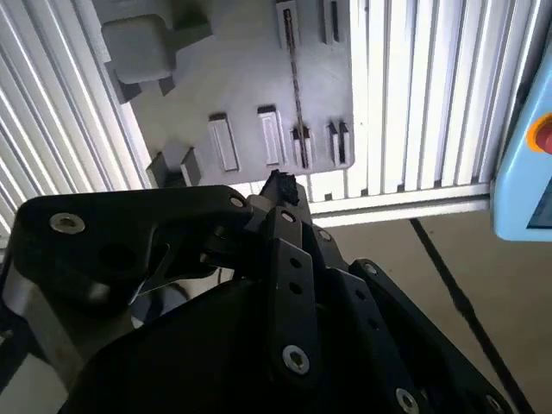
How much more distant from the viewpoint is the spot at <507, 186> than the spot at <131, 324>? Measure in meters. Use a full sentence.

In this image, the spot at <507, 186> is behind the spot at <131, 324> by roughly 0.265 meters.

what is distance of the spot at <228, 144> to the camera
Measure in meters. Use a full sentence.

Measured from the camera, the spot at <228, 144> is 0.333 meters away.

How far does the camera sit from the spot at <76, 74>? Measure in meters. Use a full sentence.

The spot at <76, 74> appears at a camera distance of 0.310 meters.

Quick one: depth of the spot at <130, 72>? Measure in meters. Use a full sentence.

In camera coordinates, the spot at <130, 72> has a depth of 0.174 meters.

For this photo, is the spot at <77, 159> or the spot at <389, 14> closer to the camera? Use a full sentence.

Between the spot at <77, 159> and the spot at <389, 14>, the one that comes first in depth is the spot at <389, 14>.

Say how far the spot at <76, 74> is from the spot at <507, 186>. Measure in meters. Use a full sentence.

The 3D distance between the spot at <76, 74> and the spot at <507, 186> comes to 0.426 meters.

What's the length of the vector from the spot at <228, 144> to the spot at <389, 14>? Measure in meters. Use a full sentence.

Measured point to point, the spot at <228, 144> and the spot at <389, 14> are 0.181 meters apart.

